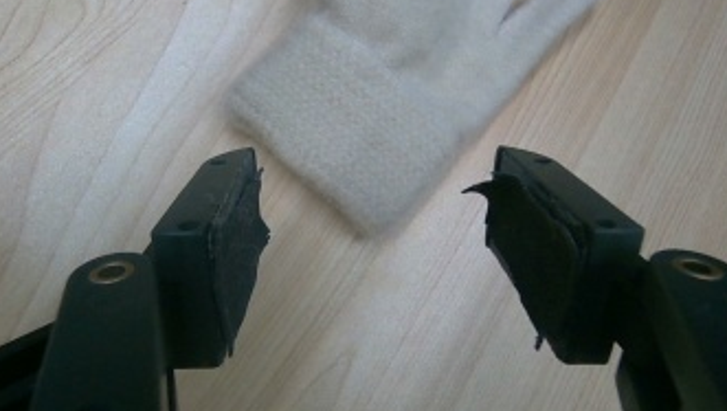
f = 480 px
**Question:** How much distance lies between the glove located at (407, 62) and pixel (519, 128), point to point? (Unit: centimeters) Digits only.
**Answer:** 6.0

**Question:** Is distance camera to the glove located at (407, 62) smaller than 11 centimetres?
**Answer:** no

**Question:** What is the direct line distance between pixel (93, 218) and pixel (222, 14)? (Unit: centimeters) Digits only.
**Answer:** 9.1

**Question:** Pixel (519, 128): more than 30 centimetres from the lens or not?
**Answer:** no

